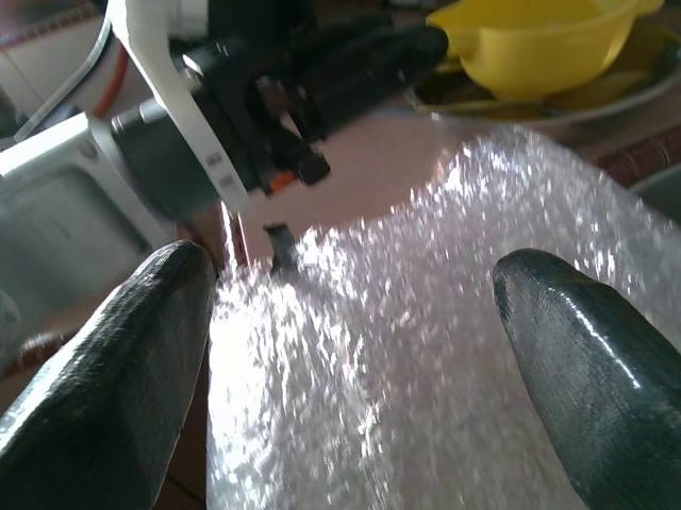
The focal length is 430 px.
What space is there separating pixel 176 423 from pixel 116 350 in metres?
0.021

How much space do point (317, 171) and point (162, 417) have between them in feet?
0.405

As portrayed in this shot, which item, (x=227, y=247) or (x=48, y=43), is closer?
(x=227, y=247)

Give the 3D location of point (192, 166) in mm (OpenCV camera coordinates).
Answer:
(-55, -31, 161)

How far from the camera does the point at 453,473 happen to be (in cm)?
11.5

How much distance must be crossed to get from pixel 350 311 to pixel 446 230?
2.19 inches

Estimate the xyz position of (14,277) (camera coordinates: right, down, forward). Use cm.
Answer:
(-11.1, 1.0, 14.5)

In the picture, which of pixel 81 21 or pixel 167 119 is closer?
pixel 167 119

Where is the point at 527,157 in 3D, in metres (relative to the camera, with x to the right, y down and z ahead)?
(0.086, -0.041, 0.191)

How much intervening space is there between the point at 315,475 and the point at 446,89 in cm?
25.6

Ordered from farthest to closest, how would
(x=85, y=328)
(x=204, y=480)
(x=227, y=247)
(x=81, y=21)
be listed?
(x=81, y=21), (x=227, y=247), (x=204, y=480), (x=85, y=328)

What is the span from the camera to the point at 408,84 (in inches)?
7.37

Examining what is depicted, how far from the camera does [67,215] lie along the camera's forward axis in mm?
146

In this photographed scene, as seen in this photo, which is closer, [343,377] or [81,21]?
[343,377]

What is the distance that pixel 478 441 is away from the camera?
118mm

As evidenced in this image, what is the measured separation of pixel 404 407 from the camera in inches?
5.27

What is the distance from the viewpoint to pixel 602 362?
0.062 m

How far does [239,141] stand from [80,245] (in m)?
0.068

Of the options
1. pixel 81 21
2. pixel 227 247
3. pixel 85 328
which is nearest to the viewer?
pixel 85 328

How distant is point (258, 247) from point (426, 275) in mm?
121

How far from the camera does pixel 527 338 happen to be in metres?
0.084

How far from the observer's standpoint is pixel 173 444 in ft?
0.241

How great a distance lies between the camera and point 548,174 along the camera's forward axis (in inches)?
7.03
